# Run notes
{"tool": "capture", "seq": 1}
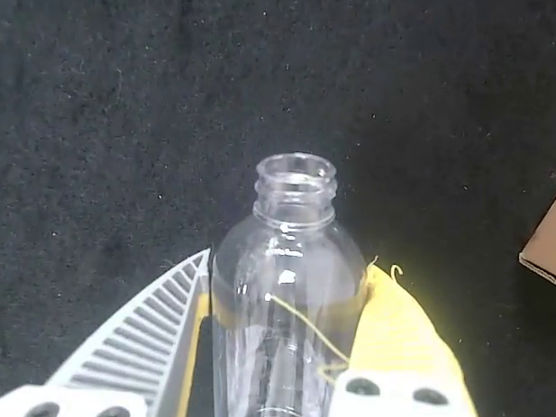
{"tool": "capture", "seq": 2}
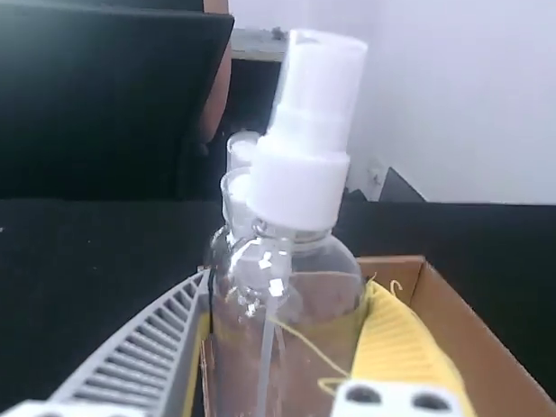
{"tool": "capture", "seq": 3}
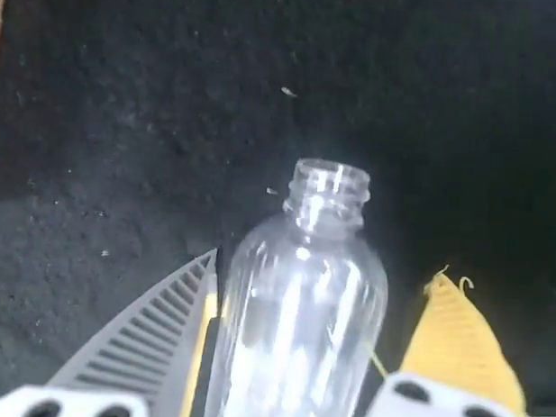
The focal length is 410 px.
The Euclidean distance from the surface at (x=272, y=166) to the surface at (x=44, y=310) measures 10.5 cm.
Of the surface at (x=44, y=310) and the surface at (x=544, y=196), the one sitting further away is the surface at (x=44, y=310).
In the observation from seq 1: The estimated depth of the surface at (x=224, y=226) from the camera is 17.2 cm.
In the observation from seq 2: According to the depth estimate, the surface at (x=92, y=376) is 8.0 cm from the camera.
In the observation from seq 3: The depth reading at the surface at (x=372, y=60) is 11.8 cm.
